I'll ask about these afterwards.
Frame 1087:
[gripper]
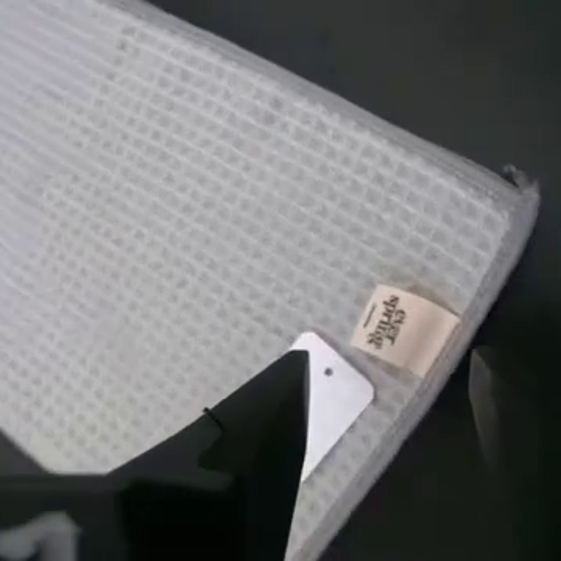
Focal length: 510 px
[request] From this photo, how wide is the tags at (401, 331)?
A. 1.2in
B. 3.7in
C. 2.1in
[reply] A. 1.2in
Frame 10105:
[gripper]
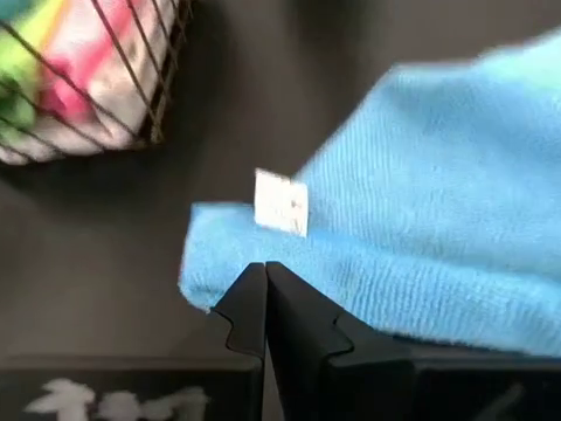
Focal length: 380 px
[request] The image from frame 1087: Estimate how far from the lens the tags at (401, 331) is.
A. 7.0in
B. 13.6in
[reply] A. 7.0in
